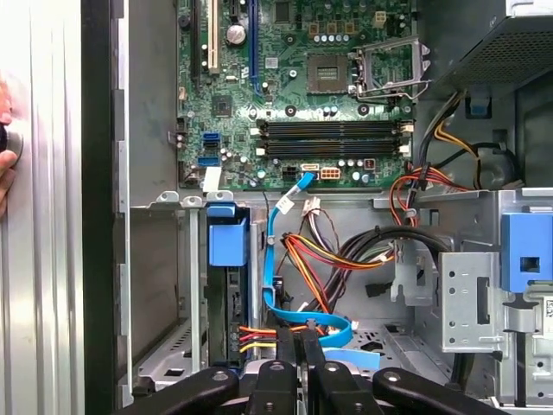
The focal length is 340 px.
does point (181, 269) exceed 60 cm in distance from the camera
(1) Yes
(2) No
(2)
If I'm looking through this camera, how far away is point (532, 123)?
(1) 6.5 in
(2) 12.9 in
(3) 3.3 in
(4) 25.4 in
(2)
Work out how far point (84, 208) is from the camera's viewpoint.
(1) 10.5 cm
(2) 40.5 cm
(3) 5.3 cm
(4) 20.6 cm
(4)
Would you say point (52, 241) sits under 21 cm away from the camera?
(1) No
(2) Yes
(1)
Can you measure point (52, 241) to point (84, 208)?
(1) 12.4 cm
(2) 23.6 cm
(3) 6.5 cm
(2)
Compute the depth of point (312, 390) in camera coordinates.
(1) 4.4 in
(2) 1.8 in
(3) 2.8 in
(1)
